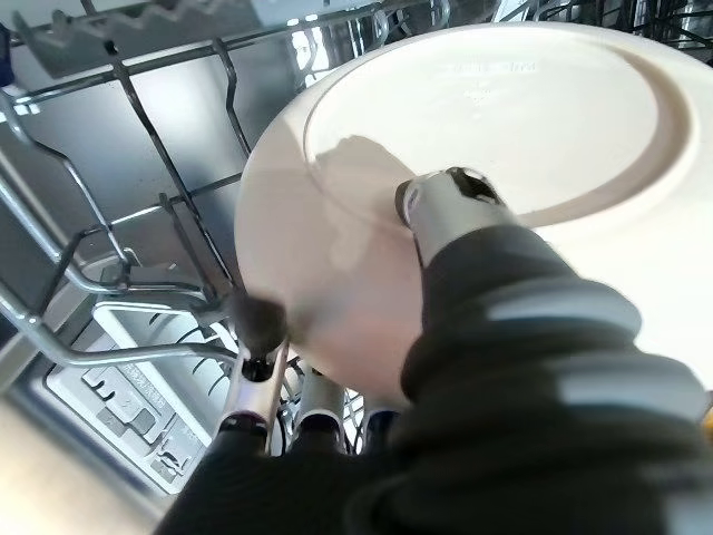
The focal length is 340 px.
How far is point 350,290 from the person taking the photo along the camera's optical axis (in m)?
0.111

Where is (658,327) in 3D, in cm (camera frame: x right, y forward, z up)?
(7.6, 8.6, -1.3)

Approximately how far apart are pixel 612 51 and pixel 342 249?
0.145 metres

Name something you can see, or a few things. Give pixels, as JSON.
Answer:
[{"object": "wire tines", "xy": [184, 194]}]

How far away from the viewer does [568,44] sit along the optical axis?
0.153 meters

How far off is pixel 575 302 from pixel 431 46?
15.7cm

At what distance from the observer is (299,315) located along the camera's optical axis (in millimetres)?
113

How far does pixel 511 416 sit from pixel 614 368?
0.014m

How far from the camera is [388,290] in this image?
4.23 inches

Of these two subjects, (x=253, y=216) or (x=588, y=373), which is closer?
(x=588, y=373)

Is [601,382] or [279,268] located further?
[279,268]

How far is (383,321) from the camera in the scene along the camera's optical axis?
105 millimetres

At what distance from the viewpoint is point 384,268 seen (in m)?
0.110

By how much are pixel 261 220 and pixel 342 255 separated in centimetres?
3.6

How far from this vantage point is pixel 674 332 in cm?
8.6

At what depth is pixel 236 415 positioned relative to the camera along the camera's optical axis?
0.095 m

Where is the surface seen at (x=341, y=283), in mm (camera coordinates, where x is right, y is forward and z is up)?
(-4, 112, -3)
